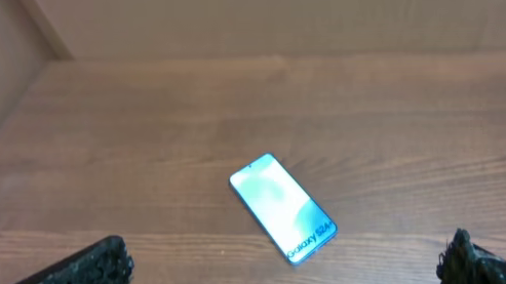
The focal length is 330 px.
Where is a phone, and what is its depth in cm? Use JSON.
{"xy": [301, 228], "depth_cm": 42.3}
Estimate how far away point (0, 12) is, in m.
0.591
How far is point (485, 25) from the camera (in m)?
0.604
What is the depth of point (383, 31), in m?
0.619
